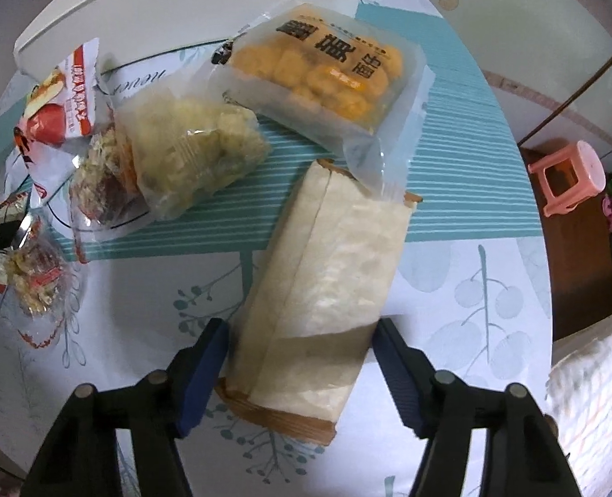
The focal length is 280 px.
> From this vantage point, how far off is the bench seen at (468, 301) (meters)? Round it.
about 0.12 m
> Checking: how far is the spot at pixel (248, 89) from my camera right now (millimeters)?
about 105 mm
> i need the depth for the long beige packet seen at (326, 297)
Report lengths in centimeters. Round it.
about 11 cm
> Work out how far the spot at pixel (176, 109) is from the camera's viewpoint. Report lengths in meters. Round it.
about 0.10 m
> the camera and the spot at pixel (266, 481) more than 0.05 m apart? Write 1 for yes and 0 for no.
1
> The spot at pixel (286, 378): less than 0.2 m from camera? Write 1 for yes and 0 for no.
1
